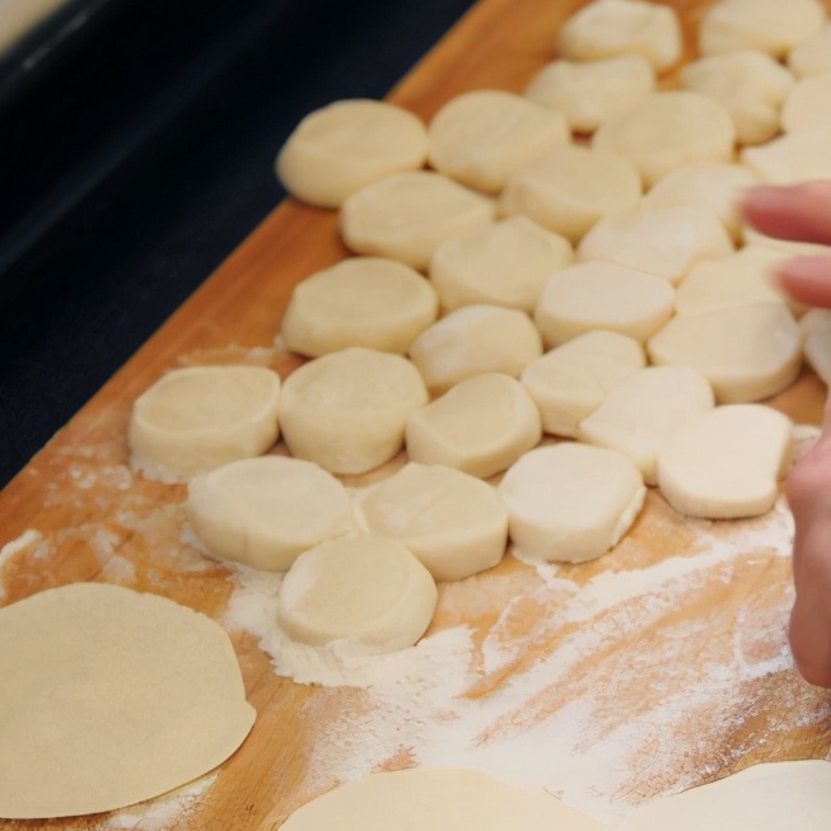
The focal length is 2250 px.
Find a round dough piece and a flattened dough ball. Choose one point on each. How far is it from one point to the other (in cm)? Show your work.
Round dough piece: at (267, 509), depth ~ 58.9 cm
Flattened dough ball: at (204, 420), depth ~ 61.6 cm
Offset in the image plane ~ 3.3 cm
Depth offset = 61.6 - 58.9 = 2.7 cm
Straight-line distance = sqrt(offset in the image plane**2 + depth offset**2) = sqrt(3.3**2 + 2.7**2) = 4.3 cm
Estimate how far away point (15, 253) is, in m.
0.645
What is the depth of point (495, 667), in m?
0.568
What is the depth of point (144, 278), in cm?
67.9
